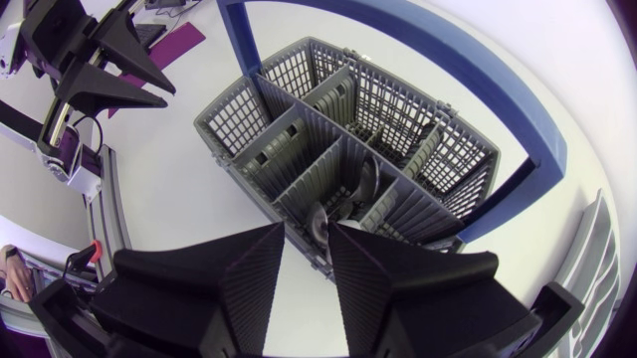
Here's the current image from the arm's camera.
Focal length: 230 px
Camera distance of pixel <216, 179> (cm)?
It's roughly 29.1 cm from the lens.
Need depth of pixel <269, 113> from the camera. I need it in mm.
About 233 mm.
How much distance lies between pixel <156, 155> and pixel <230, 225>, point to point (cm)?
About 20.5 cm.
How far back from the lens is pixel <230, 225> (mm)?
About 260 mm.
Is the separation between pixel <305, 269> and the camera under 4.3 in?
no
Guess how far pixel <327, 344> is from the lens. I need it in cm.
That's 18.6 cm.
